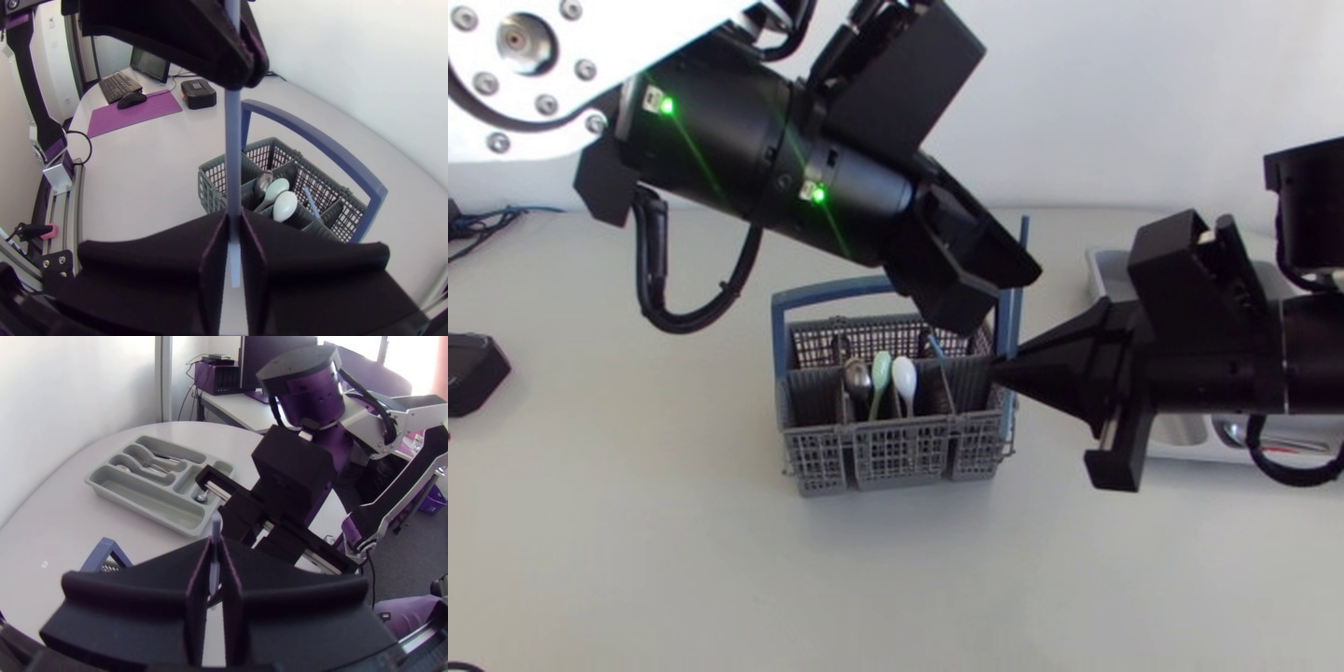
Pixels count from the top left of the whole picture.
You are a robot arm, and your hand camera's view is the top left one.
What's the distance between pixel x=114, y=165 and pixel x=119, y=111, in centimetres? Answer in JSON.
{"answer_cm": 33.5}
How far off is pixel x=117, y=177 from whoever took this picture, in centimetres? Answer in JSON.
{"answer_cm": 46.3}
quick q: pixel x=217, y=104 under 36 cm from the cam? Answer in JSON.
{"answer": false}
